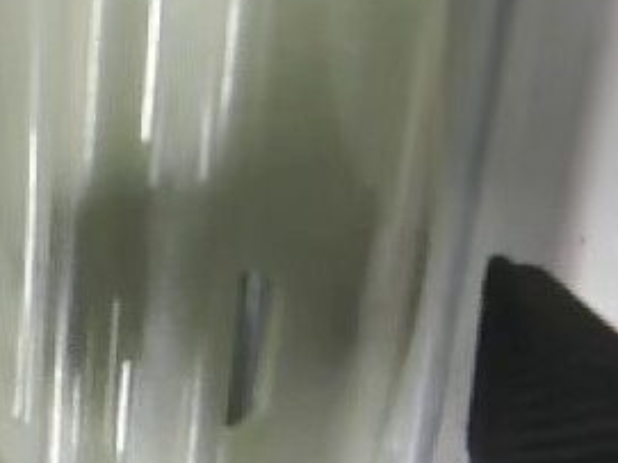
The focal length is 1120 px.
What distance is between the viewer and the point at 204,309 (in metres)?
0.13

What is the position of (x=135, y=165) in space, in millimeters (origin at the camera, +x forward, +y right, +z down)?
(126, -20, -7)

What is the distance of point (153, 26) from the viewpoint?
119mm

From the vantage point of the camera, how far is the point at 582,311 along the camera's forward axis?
10.8 cm

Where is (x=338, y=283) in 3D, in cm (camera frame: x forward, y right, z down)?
(13.4, 0.3, 0.6)

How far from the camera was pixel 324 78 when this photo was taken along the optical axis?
0.12 meters

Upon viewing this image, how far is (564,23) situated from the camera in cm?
15.0

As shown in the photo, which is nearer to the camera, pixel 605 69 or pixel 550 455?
pixel 550 455

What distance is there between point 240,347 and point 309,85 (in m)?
0.03

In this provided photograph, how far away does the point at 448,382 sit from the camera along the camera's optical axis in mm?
185

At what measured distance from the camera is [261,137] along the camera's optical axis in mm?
119

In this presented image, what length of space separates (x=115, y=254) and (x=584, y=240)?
6.5 cm

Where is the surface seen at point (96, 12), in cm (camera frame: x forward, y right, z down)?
(12.2, -2.4, -2.4)

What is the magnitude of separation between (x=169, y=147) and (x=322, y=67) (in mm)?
19

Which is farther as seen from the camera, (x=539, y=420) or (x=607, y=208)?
(x=607, y=208)

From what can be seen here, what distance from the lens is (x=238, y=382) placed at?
13.4cm

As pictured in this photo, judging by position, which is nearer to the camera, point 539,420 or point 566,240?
point 539,420

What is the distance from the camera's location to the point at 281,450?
0.14 metres

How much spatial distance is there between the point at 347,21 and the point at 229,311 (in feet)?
0.12

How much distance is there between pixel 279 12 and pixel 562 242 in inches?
2.54

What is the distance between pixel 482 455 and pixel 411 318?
3.2cm
